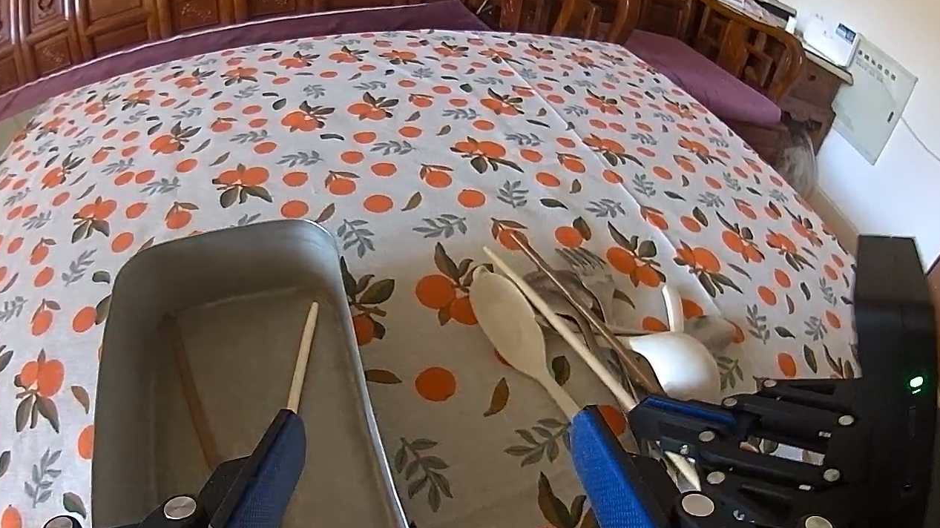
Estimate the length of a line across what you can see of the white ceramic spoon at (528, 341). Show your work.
Real span ≈ 2.6 cm
Edges: (504, 359), (542, 332)
Apparent span = √((542 - 504)² + (359 - 332)²) = 47 px
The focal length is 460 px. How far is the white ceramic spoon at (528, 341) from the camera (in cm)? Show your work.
Depth = focal length · real span / apparent span = 460 · 2.6 / 47 = 25.4 cm
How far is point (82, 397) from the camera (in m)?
0.204
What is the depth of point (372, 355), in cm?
24.6
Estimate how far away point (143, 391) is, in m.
0.202
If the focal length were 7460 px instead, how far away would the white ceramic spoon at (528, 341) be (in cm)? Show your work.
Depth = focal length · real span / apparent span = 7460 · 2.6 / 47 = 412.7 cm
